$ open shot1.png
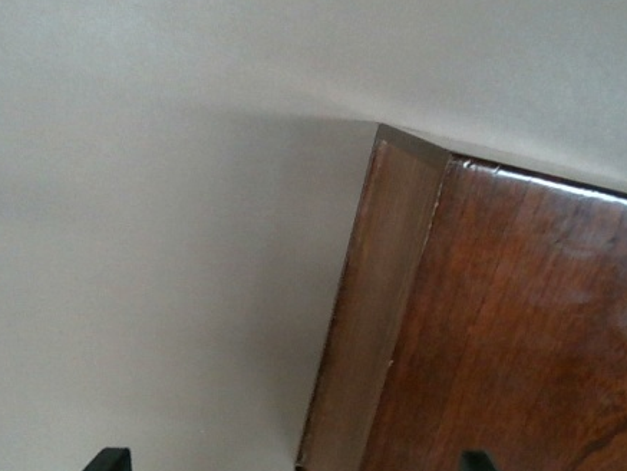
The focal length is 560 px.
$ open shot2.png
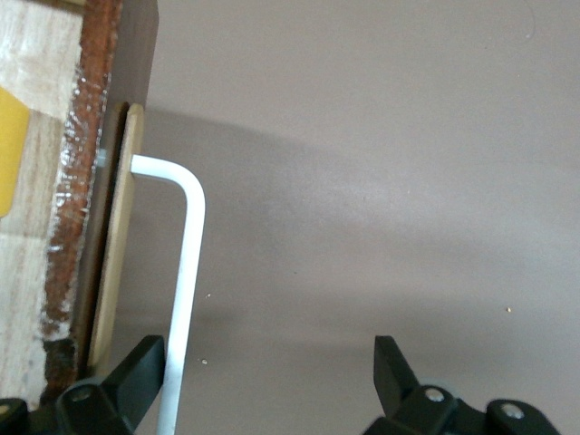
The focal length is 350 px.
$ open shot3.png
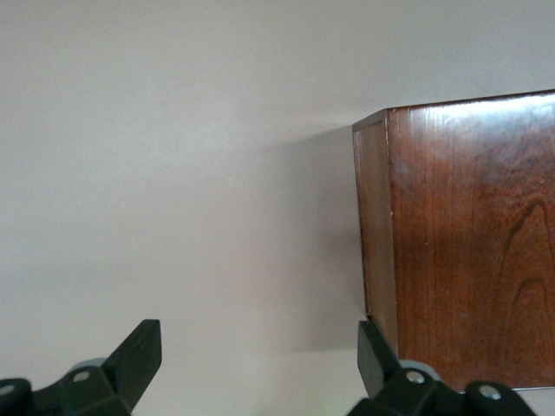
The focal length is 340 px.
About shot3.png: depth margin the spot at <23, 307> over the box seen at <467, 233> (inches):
10.8
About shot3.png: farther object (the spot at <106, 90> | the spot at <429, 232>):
spot at <106, 90>
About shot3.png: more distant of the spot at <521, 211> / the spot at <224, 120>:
spot at <224, 120>
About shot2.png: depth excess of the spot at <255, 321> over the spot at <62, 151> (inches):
7.7
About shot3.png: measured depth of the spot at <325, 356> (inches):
25.0
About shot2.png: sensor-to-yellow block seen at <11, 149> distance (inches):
6.0
